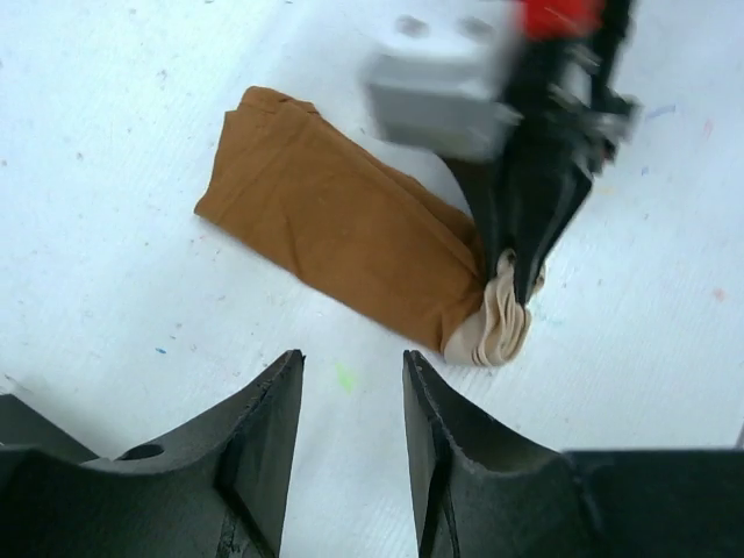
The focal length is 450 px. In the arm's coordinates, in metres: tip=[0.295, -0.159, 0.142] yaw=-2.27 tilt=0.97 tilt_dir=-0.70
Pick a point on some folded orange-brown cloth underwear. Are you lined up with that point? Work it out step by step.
Folded orange-brown cloth underwear: at (337, 228)
Where the gripper would land if lowered straight down: (362, 350)
Gap right in the image ≈ -0.016 m
Gap up in the image ≈ 0.075 m
Image right, in the arm's axes = (cos(yaw), sin(yaw)) = (cos(-2.27), sin(-2.27)) = (-0.644, -0.765)
Image up, in the arm's axes = (-sin(yaw), cos(yaw)) = (0.765, -0.644)
Move = gap right · image right + gap up · image up = -0.016 · (-0.644, -0.765) + 0.075 · (0.765, -0.644) = (0.068, -0.036) m
New position = tip + move = (0.295, -0.159) + (0.068, -0.036) = (0.363, -0.195) m
Distance to move = √(0.068² + (-0.036)²) = 0.077 m
Lined up (within 0.02 m)? 0.077 ≥ 0.02, so no
